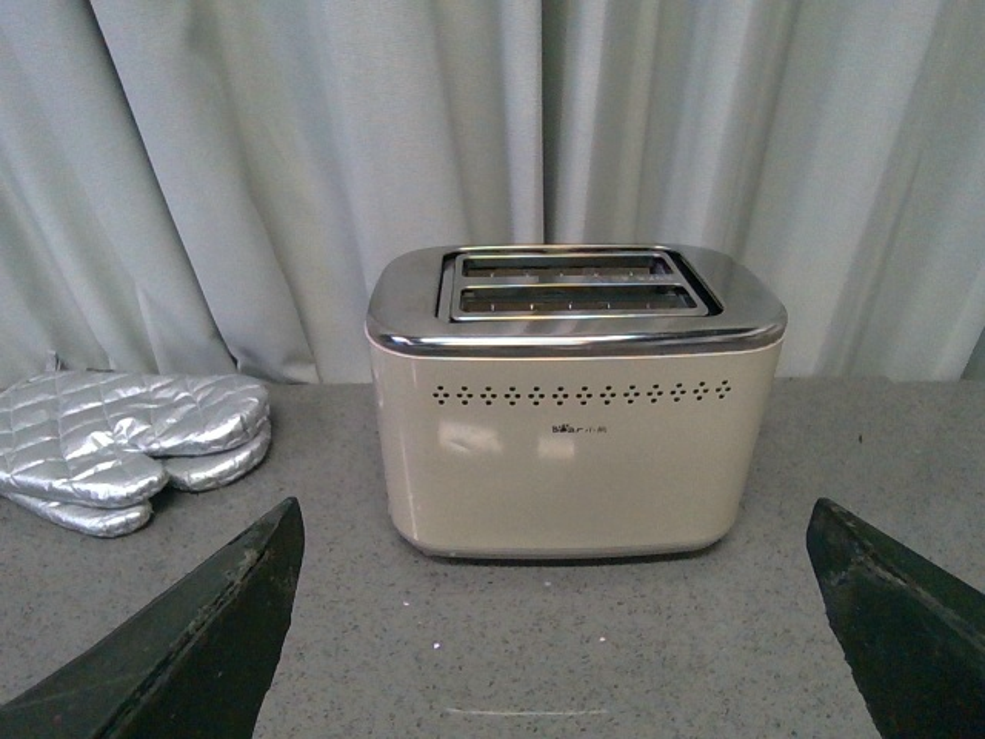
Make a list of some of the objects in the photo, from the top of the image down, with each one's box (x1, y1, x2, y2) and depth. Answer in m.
white curtain: [0, 0, 985, 386]; 0.508 m
cream toaster: [366, 245, 786, 559]; 0.347 m
silver oven mitt: [0, 371, 271, 536]; 0.486 m

